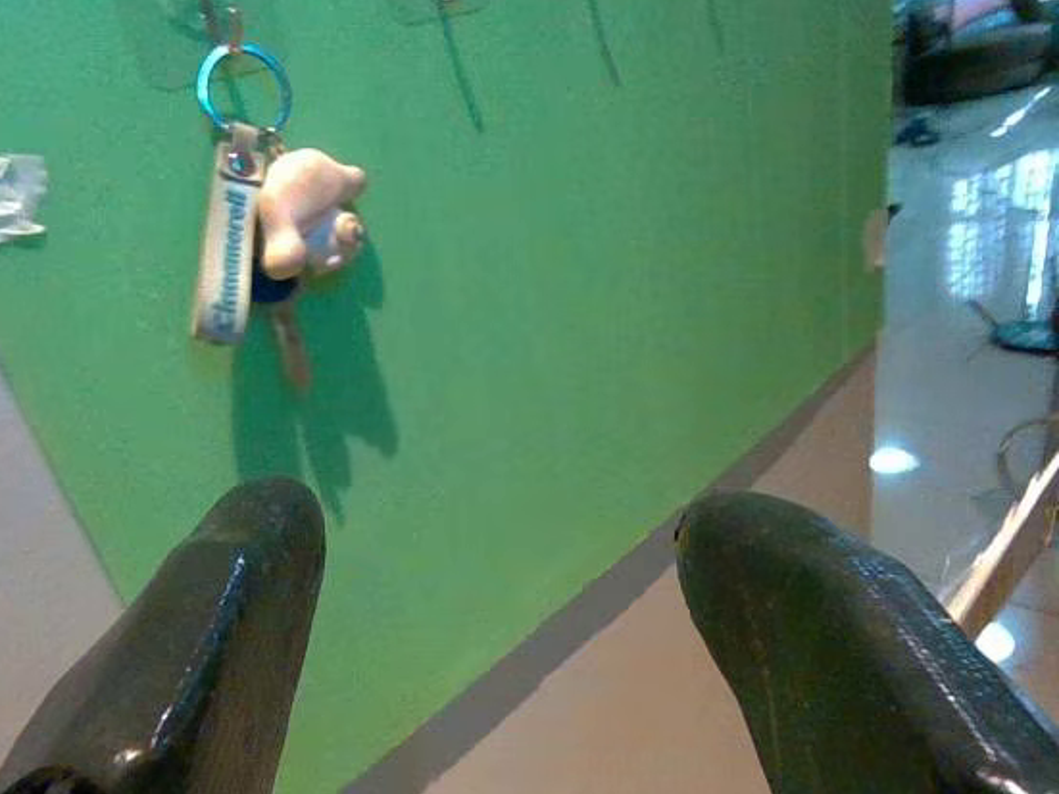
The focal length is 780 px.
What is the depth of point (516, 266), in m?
0.34
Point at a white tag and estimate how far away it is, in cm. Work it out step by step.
Location: (223, 283)
Edge pixels: (205, 230), (253, 237)
Size in the image = √((253 - 205)² + (237 - 230)²) = 49 px
Physical size ≈ 1.4 cm
Distance from the camera = focal length · physical size / size in the image = 780 · 1.4 / 49 = 22.3 cm
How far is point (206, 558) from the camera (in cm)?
7.5
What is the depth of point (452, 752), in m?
0.39
